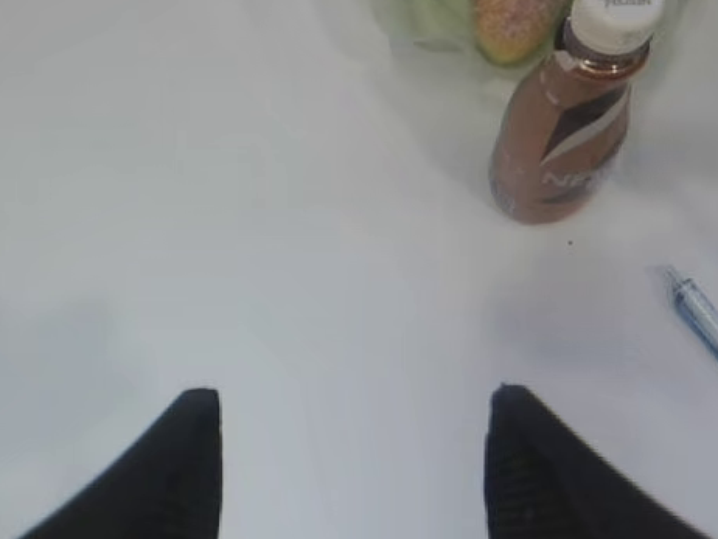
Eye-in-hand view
Compute the norm of the vector from the spot at pixel (39, 347) to the spot at pixel (639, 474). Give it in cm.
31 cm
How much depth separates the spot at pixel (639, 474) from the spot at pixel (356, 13)? Give it in cm.
10 cm
In this picture, how far from the camera is the spot at pixel (216, 184)? Give it in cm.
44 cm
How far back from the lens is the spot at pixel (465, 27)? Give it in cm.
47 cm
What depth does the camera see the spot at pixel (39, 347) at? Give it in cm.
41 cm
